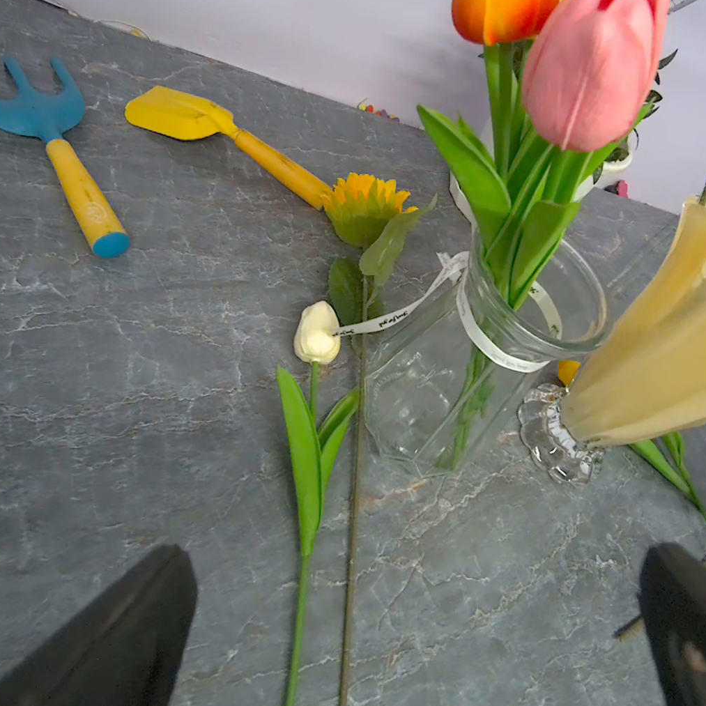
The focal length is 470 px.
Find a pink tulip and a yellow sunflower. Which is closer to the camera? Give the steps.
Pink tulip: pixel (591, 69), depth ≈ 12.1 cm
Yellow sunflower: pixel (363, 202), depth ≈ 42.2 cm
Comparison: 12.1 < 42.2
Closer: pink tulip
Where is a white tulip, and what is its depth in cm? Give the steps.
Position in the image: (316, 345)
Opposite edges: (317, 302), (317, 362)
Span in the image = 362 − 302 = 60 px
True span ≈ 4.4 cm
Distance = focal length × true span / span in the image = 470 × 4.4 / 60 = 34.5 cm
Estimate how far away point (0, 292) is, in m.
0.312
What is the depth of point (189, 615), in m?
0.094
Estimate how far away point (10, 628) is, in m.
0.231
